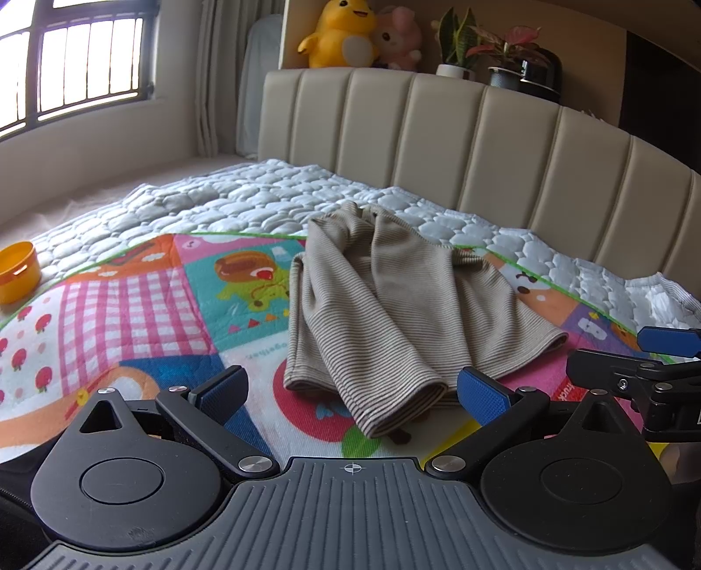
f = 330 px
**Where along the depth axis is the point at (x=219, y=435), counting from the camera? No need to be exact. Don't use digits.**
Seven centimetres.

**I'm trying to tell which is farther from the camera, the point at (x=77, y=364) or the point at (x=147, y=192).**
The point at (x=147, y=192).

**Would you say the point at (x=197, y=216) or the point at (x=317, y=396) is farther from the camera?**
The point at (x=197, y=216).

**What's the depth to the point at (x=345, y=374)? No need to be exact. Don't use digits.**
Twenty-eight centimetres.

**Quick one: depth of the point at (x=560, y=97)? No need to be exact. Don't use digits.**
Eighty-five centimetres.

